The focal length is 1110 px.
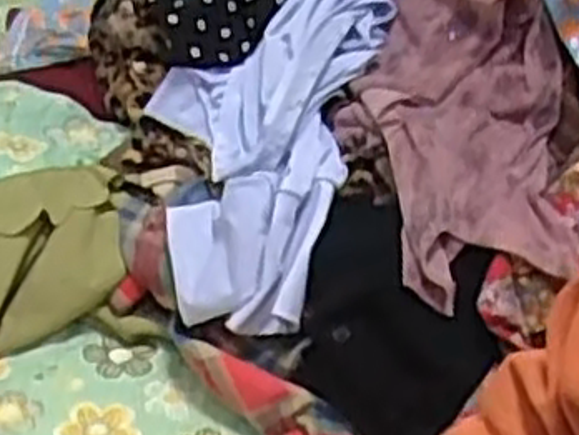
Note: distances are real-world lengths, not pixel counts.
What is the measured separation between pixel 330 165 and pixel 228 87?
145 millimetres

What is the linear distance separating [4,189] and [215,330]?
21.5 cm

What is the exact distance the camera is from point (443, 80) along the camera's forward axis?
84.3 centimetres

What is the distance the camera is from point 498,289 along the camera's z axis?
2.333 feet

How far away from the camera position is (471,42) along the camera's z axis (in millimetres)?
841

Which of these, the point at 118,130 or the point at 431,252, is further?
the point at 118,130

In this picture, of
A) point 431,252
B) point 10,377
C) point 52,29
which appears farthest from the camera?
point 52,29

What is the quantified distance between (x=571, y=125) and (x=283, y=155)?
0.695 ft

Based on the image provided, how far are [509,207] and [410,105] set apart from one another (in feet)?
0.41

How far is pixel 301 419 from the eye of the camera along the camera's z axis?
76.3 centimetres

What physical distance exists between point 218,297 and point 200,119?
0.625ft

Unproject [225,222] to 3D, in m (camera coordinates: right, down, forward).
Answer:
(-0.046, 0.004, 0.796)

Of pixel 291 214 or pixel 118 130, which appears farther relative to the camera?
pixel 118 130

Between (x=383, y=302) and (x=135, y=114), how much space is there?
31.4 centimetres

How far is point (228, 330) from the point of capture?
0.79 m

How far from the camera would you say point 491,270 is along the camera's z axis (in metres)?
0.71

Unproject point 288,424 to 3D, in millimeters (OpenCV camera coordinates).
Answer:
(-1, 142, 766)

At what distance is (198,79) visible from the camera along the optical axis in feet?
3.01

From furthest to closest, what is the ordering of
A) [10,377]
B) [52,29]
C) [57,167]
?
[52,29]
[57,167]
[10,377]

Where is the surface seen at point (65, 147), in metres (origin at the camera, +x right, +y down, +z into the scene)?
(-0.192, -0.060, 0.951)

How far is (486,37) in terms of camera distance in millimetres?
840

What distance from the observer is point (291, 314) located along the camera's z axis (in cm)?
77.9
